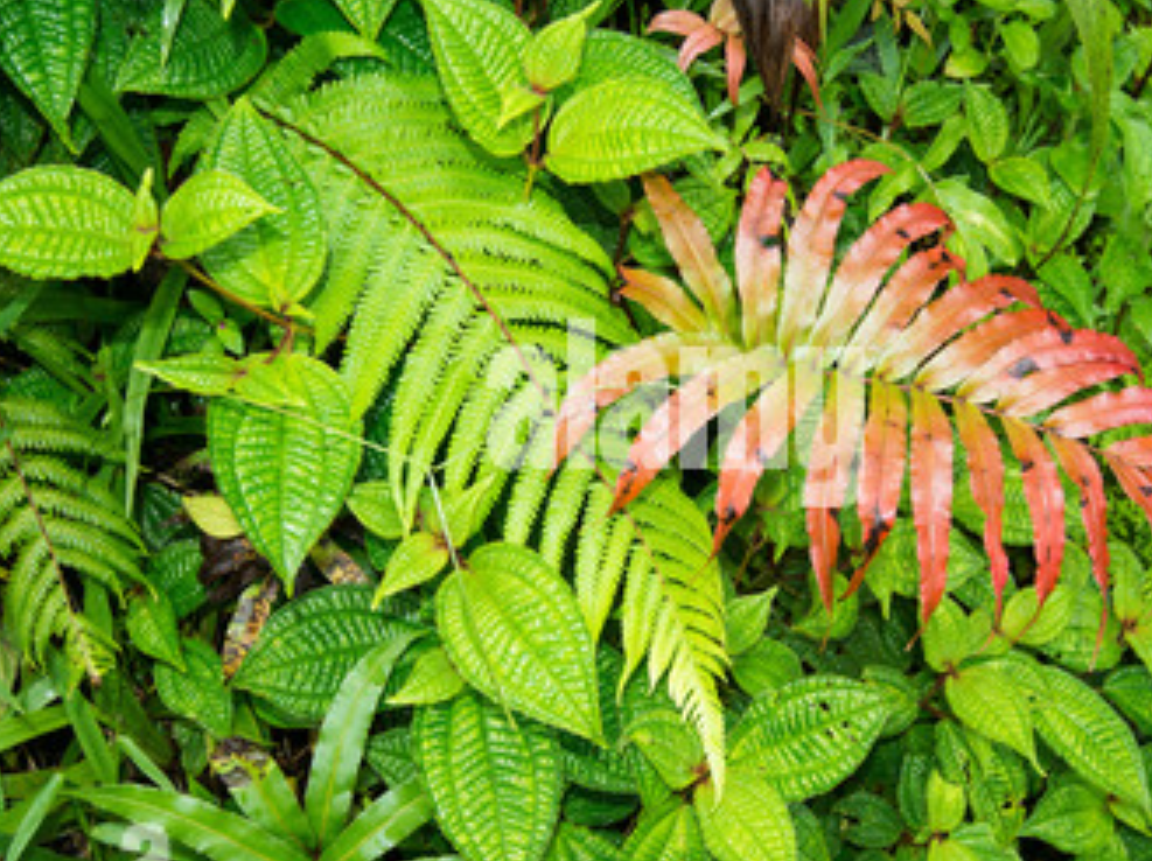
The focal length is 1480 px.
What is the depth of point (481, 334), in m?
0.76
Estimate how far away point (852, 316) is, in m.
0.78
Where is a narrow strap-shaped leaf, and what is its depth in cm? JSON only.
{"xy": [204, 831], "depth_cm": 78.5}
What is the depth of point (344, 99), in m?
0.81
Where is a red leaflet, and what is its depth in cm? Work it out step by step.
Pixel: (933, 495)
Opposite edges: (929, 393), (929, 617)
Span in the image = 617 - 393 = 224 px
Actual span ≈ 10.9 cm
Depth = focal length · actual span / span in the image = 1480 · 10.9 / 224 = 72.0 cm
